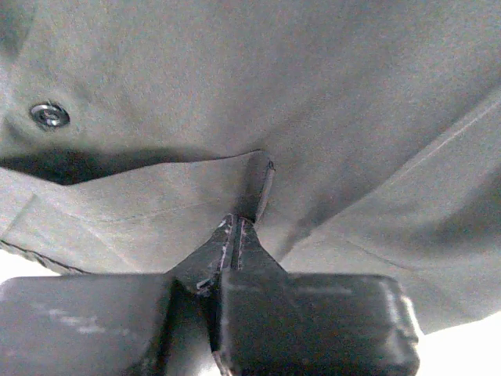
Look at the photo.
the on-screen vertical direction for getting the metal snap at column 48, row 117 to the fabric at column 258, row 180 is down
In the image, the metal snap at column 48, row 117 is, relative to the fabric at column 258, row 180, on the left.
